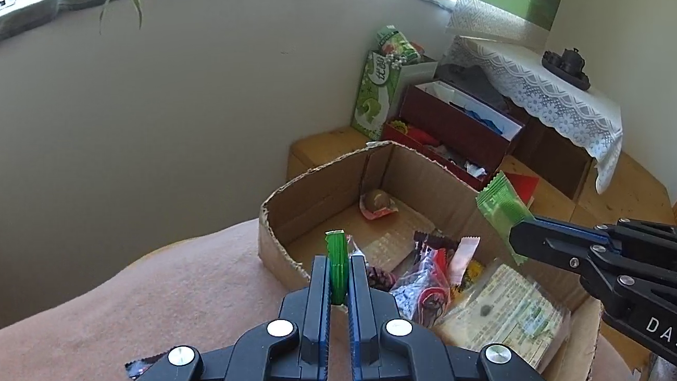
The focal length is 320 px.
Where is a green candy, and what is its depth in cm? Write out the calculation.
Pixel: (336, 253)
Edges: (335, 230), (342, 304)
Apparent size = sqrt((342 - 335)^2 + (304 - 230)^2) = 74 px
True size: about 2.7 cm
Distance = focal length * true size / apparent size = 320 * 2.7 / 74 = 11.7 cm
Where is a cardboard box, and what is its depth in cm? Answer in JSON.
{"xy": [316, 191], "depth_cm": 26.5}
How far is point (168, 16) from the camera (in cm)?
43.8
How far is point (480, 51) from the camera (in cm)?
101.1
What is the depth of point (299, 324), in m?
0.082
